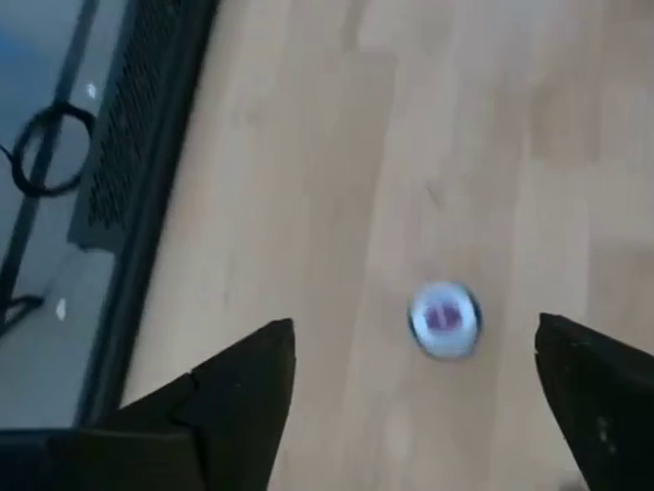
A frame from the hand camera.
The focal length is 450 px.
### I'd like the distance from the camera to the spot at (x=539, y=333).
The distance from the camera to the spot at (x=539, y=333) is 10.0 cm.

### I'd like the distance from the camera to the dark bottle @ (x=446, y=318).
The distance from the camera to the dark bottle @ (x=446, y=318) is 17.7 cm.

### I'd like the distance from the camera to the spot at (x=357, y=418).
The distance from the camera to the spot at (x=357, y=418) is 27.1 cm.

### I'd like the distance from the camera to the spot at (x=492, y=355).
The distance from the camera to the spot at (x=492, y=355) is 25.4 cm.

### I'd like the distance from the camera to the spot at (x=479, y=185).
The distance from the camera to the spot at (x=479, y=185) is 27.5 cm.

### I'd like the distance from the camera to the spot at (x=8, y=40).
The distance from the camera to the spot at (x=8, y=40) is 157.4 cm.

